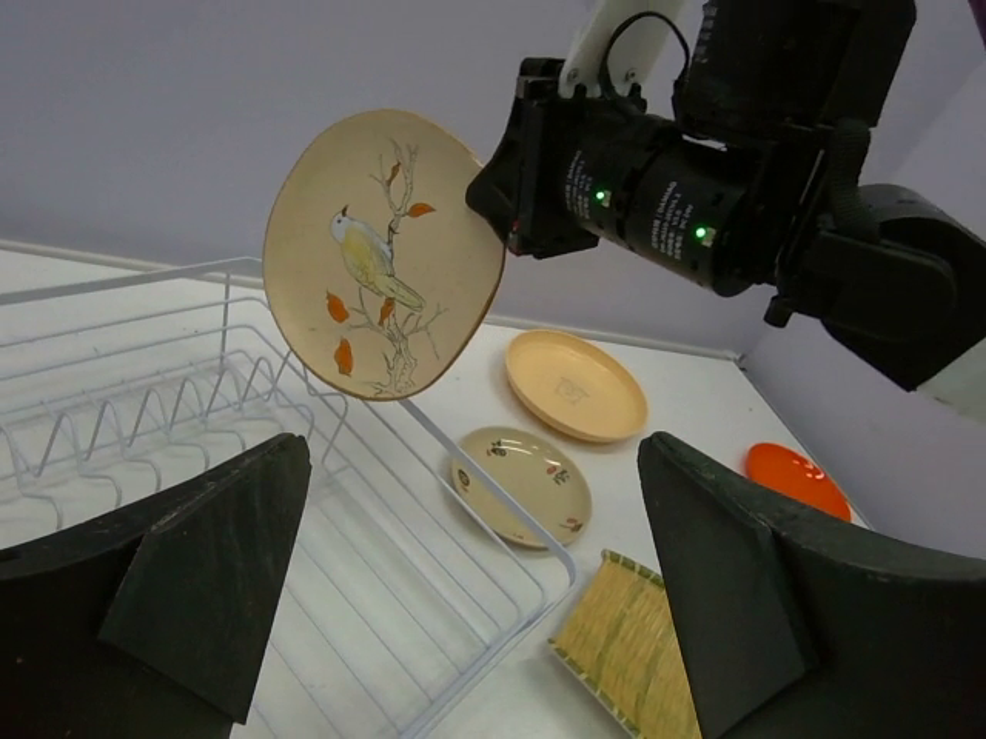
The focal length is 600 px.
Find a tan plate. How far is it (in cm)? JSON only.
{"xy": [381, 268], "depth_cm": 44.0}
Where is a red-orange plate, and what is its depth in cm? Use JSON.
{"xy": [778, 468], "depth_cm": 82.3}
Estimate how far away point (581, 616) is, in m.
0.500
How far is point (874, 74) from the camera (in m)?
0.222
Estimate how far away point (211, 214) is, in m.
0.671
